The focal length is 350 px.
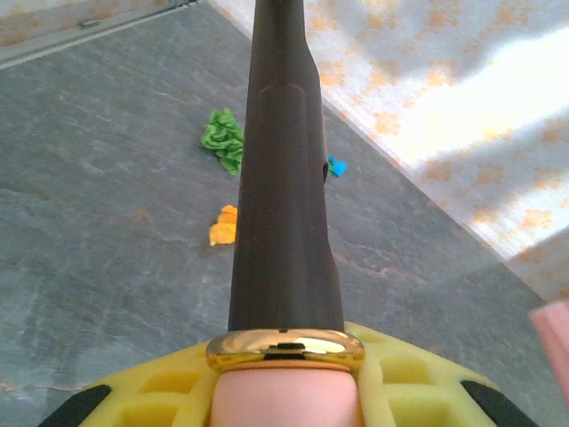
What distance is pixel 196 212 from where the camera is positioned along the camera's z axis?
0.34 m

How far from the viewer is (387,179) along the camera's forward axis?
2.046 feet

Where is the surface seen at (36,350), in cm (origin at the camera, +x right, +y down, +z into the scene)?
(-15.1, 8.5, 21.4)

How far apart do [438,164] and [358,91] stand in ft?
0.70

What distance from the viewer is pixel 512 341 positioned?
0.57 meters

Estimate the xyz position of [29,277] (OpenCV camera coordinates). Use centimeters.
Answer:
(-16.8, 4.2, 23.3)

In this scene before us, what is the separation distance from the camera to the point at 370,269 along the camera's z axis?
1.486 ft

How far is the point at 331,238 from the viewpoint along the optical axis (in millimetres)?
440

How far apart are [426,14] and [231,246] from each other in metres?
0.49

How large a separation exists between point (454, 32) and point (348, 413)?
64.6 cm

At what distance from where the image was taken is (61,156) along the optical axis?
0.959 feet

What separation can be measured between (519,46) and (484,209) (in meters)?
0.31

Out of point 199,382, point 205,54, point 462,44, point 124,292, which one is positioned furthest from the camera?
point 462,44

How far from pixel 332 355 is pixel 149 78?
42.6cm

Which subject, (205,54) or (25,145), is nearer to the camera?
(25,145)

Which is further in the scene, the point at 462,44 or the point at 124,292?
the point at 462,44

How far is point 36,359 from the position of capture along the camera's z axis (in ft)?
0.70

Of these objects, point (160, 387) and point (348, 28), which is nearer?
point (160, 387)

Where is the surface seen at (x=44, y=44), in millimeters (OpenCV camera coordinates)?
(-240, -173, 352)

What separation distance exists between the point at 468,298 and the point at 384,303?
22.2 cm

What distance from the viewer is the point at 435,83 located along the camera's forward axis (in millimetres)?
601

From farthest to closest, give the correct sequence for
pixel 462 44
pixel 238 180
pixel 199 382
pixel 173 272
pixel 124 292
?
pixel 462 44, pixel 238 180, pixel 173 272, pixel 124 292, pixel 199 382

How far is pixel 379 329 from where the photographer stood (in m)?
0.40
